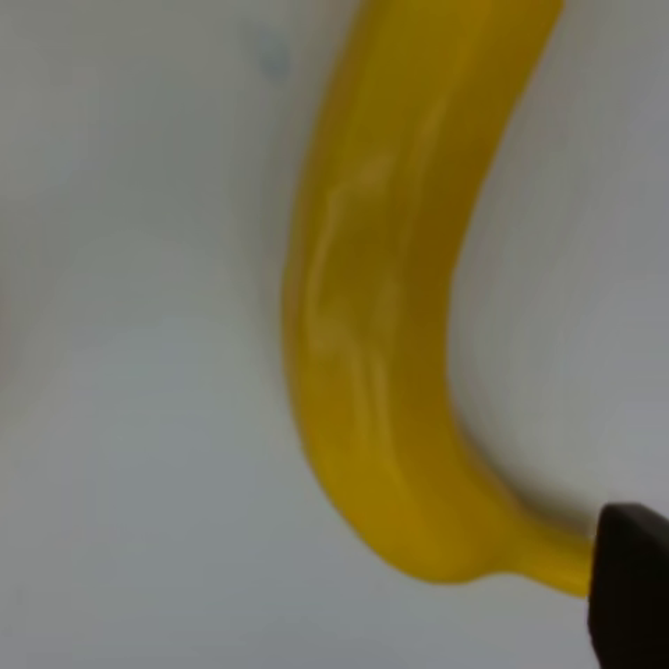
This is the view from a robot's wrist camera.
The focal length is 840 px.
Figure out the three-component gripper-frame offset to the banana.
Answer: right 3.3 cm, up 5.8 cm, forward 7.7 cm
